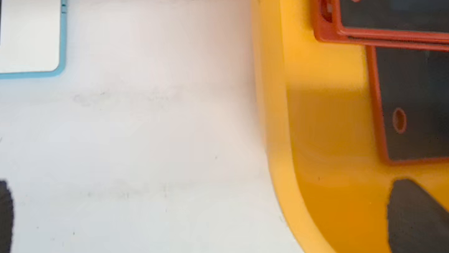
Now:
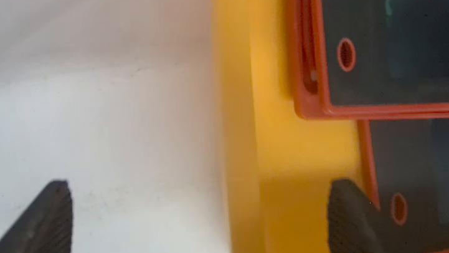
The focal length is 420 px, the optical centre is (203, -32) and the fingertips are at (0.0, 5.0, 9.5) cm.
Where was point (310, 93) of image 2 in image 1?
[326, 21]
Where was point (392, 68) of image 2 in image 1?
[393, 2]
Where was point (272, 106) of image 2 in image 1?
[296, 34]
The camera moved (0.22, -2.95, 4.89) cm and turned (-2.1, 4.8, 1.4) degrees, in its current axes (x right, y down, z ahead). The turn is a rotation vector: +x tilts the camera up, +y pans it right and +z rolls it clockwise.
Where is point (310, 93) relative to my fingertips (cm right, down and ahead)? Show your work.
Match in image 1: (326, 21)
Lens distortion: small
Corrected for the turn = (326, 21) rotated by (2.1, -4.8, -1.4) degrees = (289, 2)
Disparity in y = 2 - 93 = -91 px
Pixels from centre = 2 - (-32) = 34 px
Depth = (focal length × move down - pixels from centre × move ahead) / disparity = (420 × (-2.95) - 34 × 4.89) / (-91) = (-1239 - 166.26) / (-91) = -1405.26 / (-91) = 15.4 cm
Right of the camera ≈ 3.9 cm
Down from the camera ≈ 4.3 cm
From the fingertips = (right, down, depth) - fingertips = (3.9, 4.3, 15.4) - (0.0, 5.0, 9.5) = (3.9, -0.7, 5.9) cm
Between the fingers? no
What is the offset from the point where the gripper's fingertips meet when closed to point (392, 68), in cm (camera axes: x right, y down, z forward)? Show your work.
Match in image 1: (393, 2)
Lens distortion: small
Corrected for the turn = (393, 2) rotated by (2.1, -4.8, -1.4) degrees = (352, -18)
Disparity in y = -18 - 68 = -86 px
Pixels from centre = -18 - (-32) = 14 px
Depth = (focal length × move down - pixels from centre × move ahead) / disparity = (420 × (-2.95) - 14 × 4.89) / (-86) = (-1239 - 68.46) / (-86) = -1307.46 / (-86) = 15.2 cm
Right of the camera ≈ 6.9 cm
Down from the camera ≈ 3.4 cm
From the fingertips = (right, down, depth) - fingertips = (6.9, 3.4, 15.2) - (0.0, 5.0, 9.5) = (6.9, -1.6, 5.7) cm
Between the fingers? no
